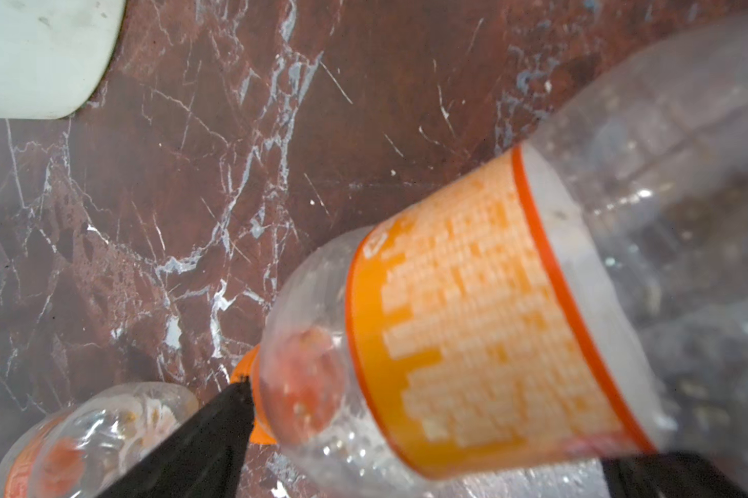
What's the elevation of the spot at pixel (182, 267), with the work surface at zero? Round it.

approx. 0 cm

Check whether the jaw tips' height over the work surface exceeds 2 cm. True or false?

true

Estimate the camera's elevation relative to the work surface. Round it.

approx. 11 cm

